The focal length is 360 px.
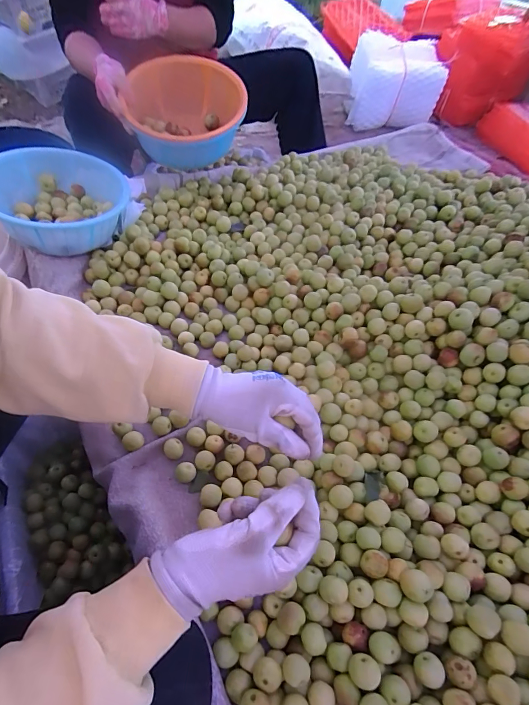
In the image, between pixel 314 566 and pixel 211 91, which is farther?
pixel 211 91

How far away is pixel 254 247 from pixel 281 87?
0.854 metres

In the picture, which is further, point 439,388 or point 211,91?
point 211,91

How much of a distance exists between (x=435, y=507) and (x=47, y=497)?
25.04 inches

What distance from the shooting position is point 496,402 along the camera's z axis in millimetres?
583

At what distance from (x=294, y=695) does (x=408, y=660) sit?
13.6 centimetres

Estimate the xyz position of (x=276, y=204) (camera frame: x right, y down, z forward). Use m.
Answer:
(0.020, -0.330, 0.929)

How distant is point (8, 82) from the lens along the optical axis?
202.7 centimetres

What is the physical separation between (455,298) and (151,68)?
86.1 centimetres

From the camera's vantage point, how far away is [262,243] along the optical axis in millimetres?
833

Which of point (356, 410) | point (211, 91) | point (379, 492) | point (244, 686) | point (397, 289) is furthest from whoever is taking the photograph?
point (211, 91)

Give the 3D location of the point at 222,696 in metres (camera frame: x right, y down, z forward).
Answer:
(-0.044, 0.365, 0.324)

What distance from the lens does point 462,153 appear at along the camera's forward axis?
4.061 ft

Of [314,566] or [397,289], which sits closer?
[314,566]

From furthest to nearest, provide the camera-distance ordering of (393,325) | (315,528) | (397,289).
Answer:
(397,289)
(393,325)
(315,528)

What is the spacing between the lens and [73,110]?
1039 millimetres

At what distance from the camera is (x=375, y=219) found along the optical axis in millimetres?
908

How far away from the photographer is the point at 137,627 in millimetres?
223

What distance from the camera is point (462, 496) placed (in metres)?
0.512

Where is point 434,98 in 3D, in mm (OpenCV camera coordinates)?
(812, -1201, 2104)

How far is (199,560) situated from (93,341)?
0.215 m

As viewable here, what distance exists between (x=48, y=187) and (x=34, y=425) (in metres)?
0.513

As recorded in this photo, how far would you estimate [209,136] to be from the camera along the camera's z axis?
84.6cm
